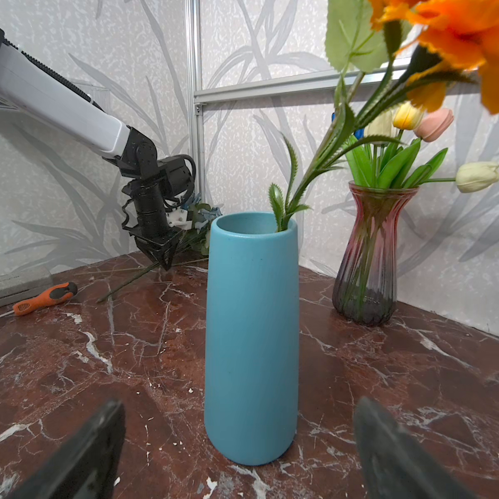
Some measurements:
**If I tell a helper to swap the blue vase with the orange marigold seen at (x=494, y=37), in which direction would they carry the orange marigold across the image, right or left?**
Left

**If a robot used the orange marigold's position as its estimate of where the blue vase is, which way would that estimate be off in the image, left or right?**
Right

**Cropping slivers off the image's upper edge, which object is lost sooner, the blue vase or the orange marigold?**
The orange marigold

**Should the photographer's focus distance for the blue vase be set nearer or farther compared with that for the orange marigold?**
Farther

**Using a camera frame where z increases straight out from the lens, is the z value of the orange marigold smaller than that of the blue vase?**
Yes

